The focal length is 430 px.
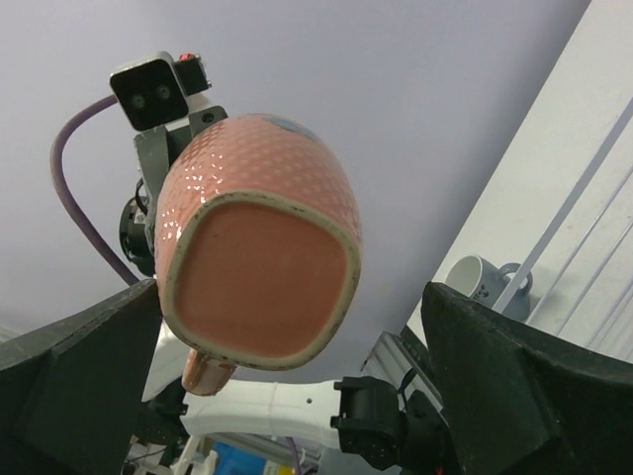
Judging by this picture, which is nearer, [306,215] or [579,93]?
[306,215]

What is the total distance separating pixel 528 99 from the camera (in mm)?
763

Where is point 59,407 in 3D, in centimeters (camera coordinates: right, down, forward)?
(-5.1, 3.4, 8.2)

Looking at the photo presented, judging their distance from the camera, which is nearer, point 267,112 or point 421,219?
point 267,112

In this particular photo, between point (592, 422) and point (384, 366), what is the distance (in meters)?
0.718

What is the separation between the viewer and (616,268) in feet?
1.453

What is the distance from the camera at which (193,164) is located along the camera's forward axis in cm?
12.5

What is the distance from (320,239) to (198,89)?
0.748 ft

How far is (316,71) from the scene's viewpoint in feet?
2.332

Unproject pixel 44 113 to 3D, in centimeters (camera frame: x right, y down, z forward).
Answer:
(-45.1, -20.5, 68.7)

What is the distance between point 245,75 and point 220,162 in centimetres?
64.0

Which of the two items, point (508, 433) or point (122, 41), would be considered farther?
point (122, 41)

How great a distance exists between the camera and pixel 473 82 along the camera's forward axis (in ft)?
2.449

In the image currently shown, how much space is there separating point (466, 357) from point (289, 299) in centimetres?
4.8

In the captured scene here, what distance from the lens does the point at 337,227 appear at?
105 mm

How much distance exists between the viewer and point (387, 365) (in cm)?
74.5

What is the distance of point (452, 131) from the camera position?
0.757 meters
